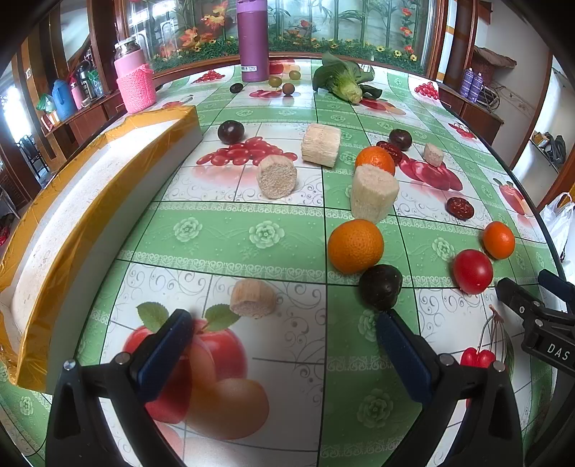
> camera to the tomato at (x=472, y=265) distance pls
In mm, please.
105 mm
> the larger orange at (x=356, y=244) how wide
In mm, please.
31 mm
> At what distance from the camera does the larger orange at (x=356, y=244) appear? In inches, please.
4.1 in
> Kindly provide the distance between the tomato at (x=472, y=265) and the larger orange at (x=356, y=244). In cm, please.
8.8 cm
